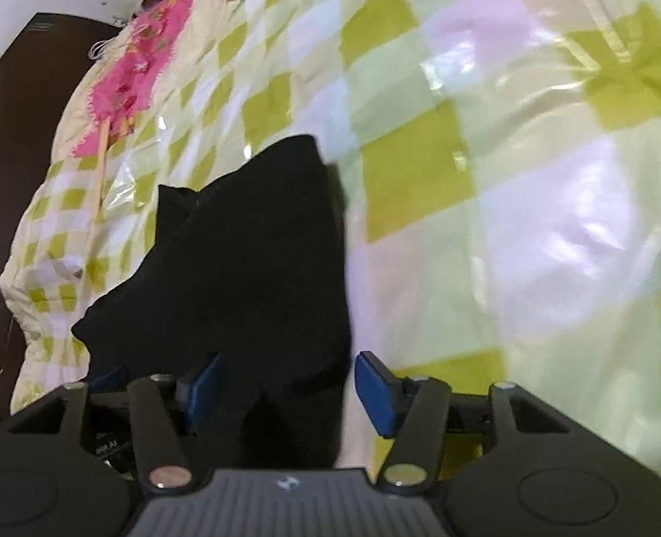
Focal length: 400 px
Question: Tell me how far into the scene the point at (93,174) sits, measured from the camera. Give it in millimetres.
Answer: 723mm.

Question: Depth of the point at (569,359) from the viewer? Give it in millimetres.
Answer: The depth is 103mm.

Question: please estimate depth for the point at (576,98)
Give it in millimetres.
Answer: It's 120mm away.

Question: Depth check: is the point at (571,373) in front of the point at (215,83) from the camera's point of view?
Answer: yes

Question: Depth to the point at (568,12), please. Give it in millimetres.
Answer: Maybe 127mm.

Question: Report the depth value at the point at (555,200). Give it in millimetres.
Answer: Depth: 121mm.

